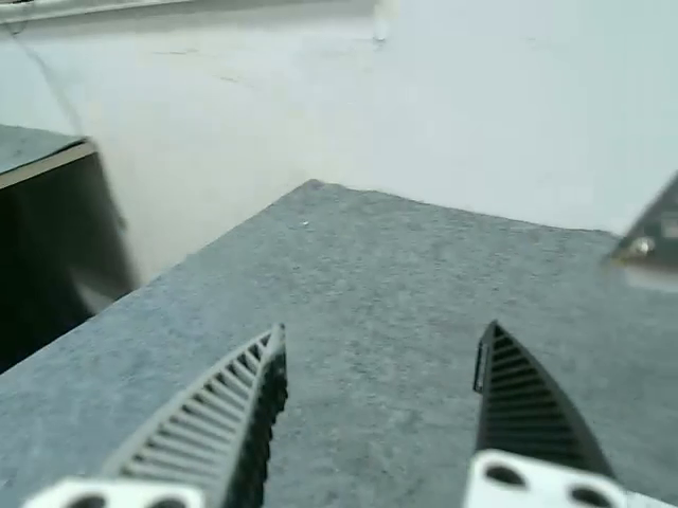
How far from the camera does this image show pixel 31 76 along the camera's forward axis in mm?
940

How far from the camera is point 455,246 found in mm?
479

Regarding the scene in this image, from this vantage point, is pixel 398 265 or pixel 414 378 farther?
pixel 398 265

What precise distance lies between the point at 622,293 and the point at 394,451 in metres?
0.231

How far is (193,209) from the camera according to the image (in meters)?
0.864

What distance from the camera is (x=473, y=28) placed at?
0.440 metres

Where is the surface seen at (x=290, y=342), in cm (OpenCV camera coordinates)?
(-3.9, 7.2, 39.7)

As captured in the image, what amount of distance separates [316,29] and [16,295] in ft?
2.798

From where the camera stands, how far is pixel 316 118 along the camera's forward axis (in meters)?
0.595

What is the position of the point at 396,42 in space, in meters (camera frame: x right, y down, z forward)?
(0.060, -0.216, 0.487)

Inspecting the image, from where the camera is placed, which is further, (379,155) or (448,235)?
(379,155)

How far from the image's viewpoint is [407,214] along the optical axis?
0.547 metres

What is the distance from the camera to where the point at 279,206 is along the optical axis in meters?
0.615

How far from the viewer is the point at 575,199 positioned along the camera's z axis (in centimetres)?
47.1

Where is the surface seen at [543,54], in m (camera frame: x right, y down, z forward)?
(0.181, -0.176, 0.421)

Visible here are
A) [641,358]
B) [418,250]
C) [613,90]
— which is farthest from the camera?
[418,250]

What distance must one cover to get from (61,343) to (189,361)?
0.459 ft

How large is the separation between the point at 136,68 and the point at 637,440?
2.570ft

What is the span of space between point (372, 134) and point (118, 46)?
1.494ft

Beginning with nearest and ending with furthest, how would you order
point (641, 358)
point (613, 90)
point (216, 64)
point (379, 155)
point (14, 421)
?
1. point (641, 358)
2. point (14, 421)
3. point (613, 90)
4. point (379, 155)
5. point (216, 64)

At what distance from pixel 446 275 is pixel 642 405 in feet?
0.605

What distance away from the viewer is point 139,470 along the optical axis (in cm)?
7.8

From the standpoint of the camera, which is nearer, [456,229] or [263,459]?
[263,459]
